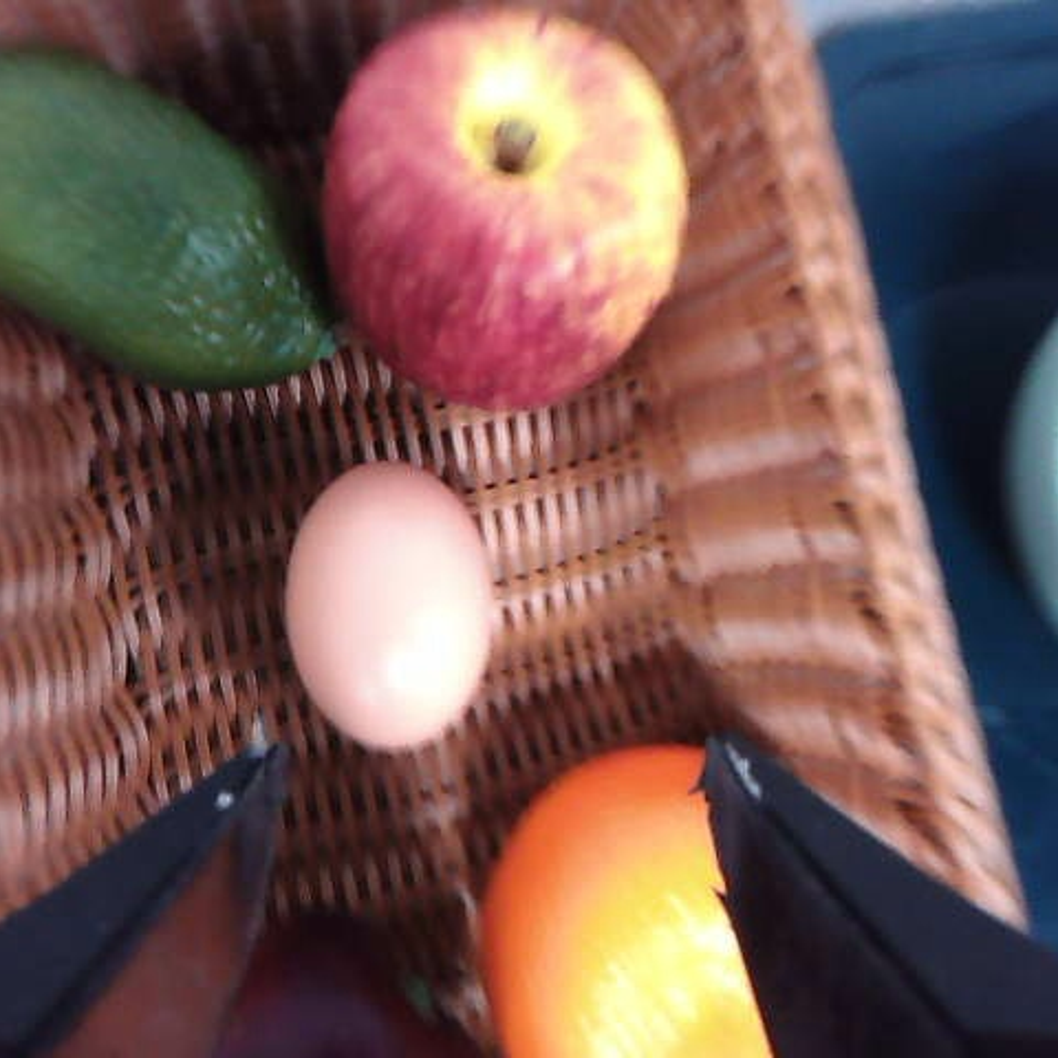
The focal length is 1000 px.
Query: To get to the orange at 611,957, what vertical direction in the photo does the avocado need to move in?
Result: down
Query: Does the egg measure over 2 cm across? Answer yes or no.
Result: yes
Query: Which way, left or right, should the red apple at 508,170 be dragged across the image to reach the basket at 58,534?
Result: left
